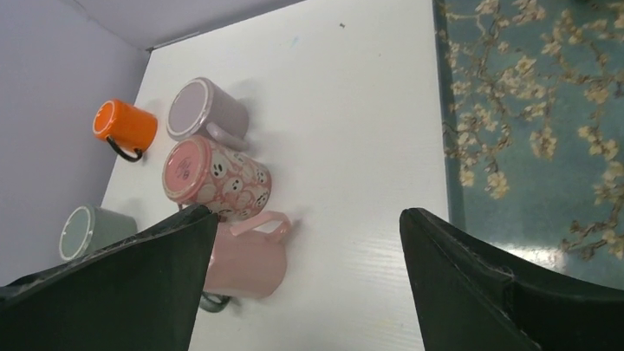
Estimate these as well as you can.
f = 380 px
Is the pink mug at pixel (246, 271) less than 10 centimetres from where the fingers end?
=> no
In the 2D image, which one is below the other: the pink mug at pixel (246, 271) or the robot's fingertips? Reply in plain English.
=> The pink mug at pixel (246, 271) appears below the robot's fingertips in the 2D image.
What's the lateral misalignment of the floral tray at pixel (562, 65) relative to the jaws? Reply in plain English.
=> Measured left/right from the fingertips, the floral tray sits 23.8 centimetres to the right.
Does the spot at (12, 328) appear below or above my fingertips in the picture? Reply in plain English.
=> The spot at (12, 328) appears below the fingertips in the picture.
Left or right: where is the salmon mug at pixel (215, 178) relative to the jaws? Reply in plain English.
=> Relative to the end effector, the salmon mug at pixel (215, 178) falls on the left.
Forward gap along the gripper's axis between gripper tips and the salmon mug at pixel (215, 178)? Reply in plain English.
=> The along-axis distance from the fingertips to the salmon mug at pixel (215, 178) works out to 18.8 centimetres.
